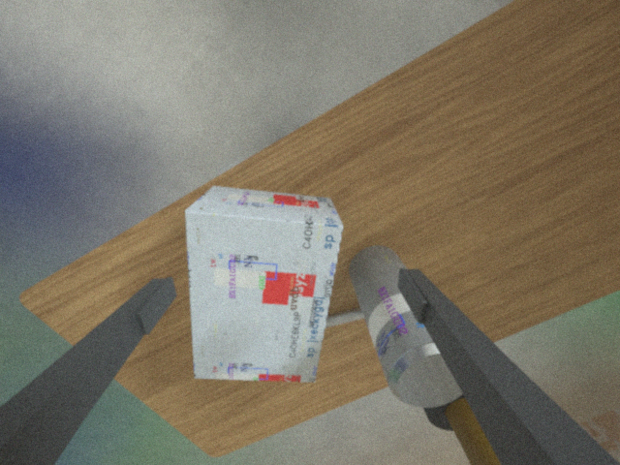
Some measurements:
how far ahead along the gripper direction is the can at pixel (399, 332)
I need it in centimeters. Approximately 2.4 cm.
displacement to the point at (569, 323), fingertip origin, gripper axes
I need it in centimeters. Right by 32.8 cm, down by 15.8 cm and forward by 15.0 cm.
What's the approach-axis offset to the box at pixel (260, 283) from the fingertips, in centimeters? Approximately 6.5 cm.
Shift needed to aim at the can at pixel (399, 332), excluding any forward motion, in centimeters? Right by 6.6 cm and down by 5.3 cm.
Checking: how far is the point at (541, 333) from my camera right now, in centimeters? Approximately 33.4 cm.
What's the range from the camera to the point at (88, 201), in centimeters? Approximately 24.0 cm.
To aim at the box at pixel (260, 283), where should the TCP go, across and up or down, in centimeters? Left by 2.5 cm and down by 4.2 cm.
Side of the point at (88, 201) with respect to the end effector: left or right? Left.
